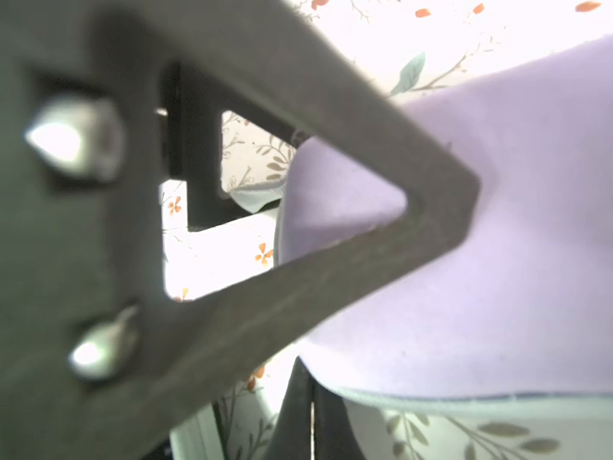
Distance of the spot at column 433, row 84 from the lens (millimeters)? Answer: 125 millimeters.
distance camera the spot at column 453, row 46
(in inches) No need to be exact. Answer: 5 inches.
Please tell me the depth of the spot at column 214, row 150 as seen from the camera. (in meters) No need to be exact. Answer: 0.11 meters.
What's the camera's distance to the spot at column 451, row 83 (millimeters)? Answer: 121 millimeters.
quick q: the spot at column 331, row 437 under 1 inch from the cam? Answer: No.
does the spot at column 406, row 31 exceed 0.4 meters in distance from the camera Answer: No.
